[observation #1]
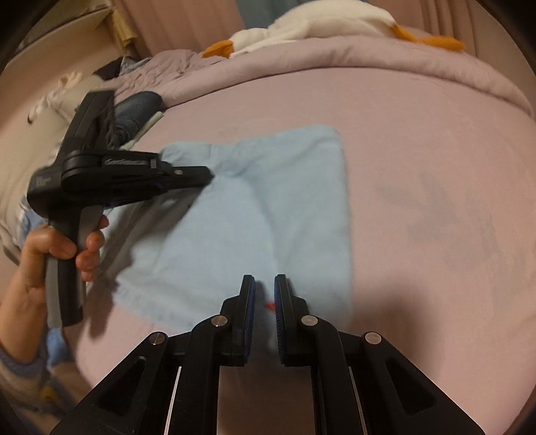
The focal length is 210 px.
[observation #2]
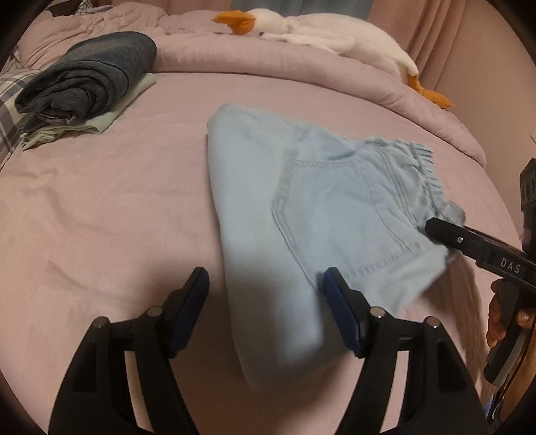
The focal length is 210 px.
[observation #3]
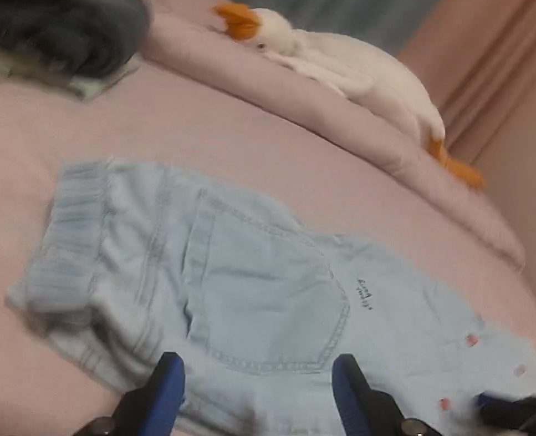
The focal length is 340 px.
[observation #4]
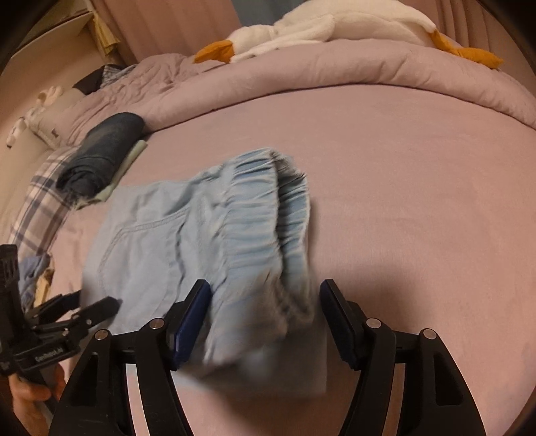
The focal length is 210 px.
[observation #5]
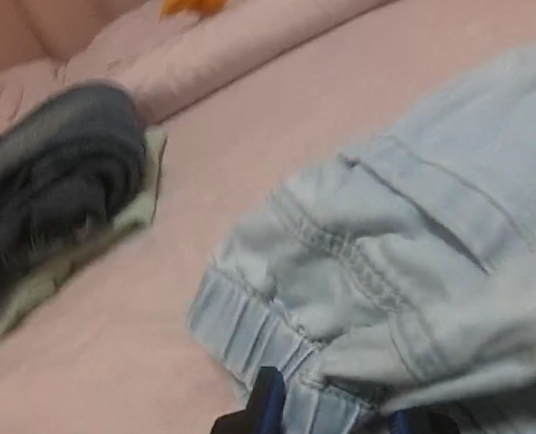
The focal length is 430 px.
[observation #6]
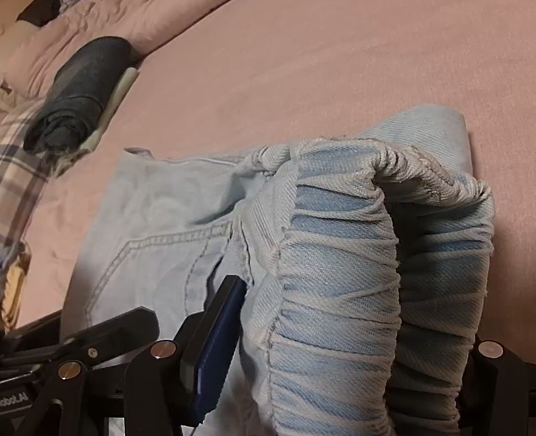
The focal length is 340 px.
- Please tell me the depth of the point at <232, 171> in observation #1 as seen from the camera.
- Roughly 199 mm.
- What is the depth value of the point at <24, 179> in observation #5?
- About 280 mm from the camera.
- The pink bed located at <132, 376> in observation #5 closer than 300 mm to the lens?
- Yes.
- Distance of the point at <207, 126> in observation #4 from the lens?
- 337 mm from the camera.
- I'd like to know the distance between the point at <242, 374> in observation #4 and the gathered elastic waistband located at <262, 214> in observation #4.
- About 93 mm, straight-line.
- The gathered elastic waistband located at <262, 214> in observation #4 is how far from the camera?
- 114 mm from the camera.
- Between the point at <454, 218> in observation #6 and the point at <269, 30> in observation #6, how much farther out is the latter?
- Depth difference is 211 mm.
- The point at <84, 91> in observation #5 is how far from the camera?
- The depth is 341 mm.
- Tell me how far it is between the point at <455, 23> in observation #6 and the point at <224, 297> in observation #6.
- I get 187 mm.
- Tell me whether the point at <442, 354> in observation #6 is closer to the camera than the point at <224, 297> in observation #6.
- Yes.
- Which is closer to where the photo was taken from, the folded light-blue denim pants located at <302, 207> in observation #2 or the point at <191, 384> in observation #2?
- It looks like the point at <191, 384> in observation #2 is nearer.
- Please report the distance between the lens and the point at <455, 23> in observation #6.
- Around 151 mm.
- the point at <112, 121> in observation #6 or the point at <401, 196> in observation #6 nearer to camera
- The point at <401, 196> in observation #6, it seems.
